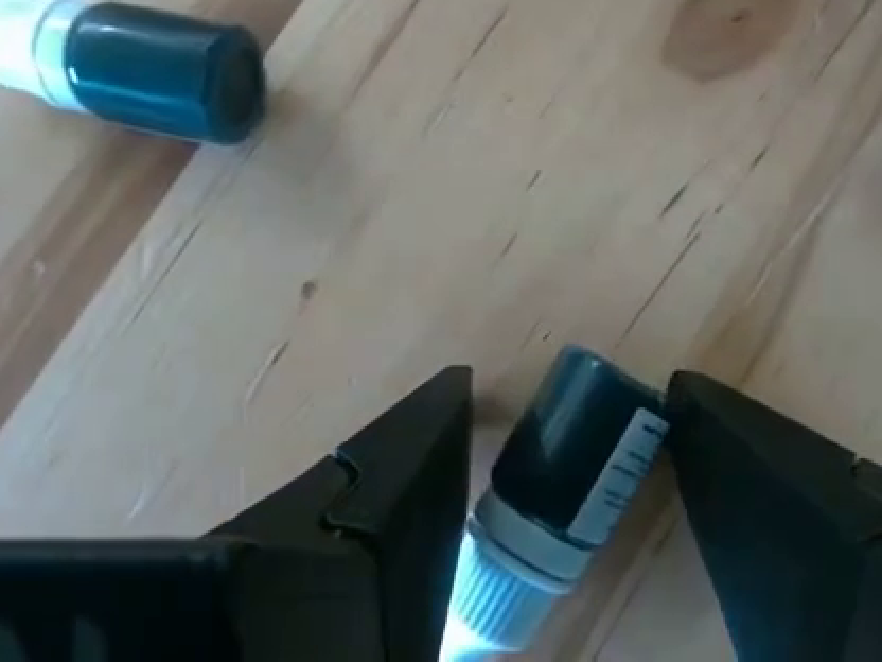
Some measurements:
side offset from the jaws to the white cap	12 millimeters to the left.
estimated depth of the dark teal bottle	95 millimeters.
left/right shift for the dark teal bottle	66 millimeters to the left.
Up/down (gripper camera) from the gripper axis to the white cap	Down.
